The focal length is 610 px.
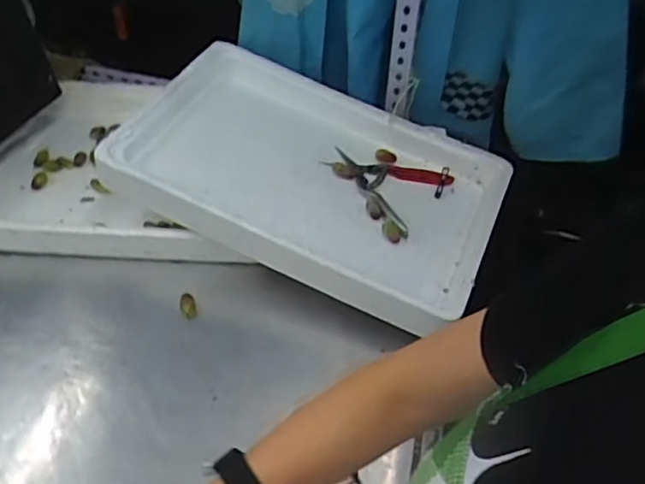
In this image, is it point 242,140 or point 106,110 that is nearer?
point 242,140

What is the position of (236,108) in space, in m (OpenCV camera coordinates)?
(-0.126, -0.197, 0.890)

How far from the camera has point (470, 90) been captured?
899 mm

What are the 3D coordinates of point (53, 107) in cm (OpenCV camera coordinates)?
(-42.1, -21.1, 94.8)

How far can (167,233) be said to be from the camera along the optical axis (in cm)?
76.6

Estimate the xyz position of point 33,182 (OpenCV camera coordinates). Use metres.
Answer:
(-0.408, -0.084, 0.857)

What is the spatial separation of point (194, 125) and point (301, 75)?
6.91 inches

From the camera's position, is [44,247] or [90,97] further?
[90,97]

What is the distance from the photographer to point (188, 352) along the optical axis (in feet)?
2.35

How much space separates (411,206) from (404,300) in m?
0.19

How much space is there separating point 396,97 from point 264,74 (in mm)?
202

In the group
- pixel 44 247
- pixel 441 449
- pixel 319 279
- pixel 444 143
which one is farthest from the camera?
pixel 444 143

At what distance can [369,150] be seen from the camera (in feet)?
2.87

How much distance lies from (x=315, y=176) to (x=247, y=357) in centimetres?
26.3

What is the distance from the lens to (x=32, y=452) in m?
0.62

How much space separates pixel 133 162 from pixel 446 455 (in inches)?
22.81

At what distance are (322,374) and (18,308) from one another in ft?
1.26

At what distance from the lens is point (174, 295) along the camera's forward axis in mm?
841

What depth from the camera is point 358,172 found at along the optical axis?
0.85 meters

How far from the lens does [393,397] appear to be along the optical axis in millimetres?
414

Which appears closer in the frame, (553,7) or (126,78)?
(553,7)

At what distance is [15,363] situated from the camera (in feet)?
2.25

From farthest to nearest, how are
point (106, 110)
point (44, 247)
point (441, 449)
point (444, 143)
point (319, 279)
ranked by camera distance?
point (106, 110), point (444, 143), point (44, 247), point (319, 279), point (441, 449)
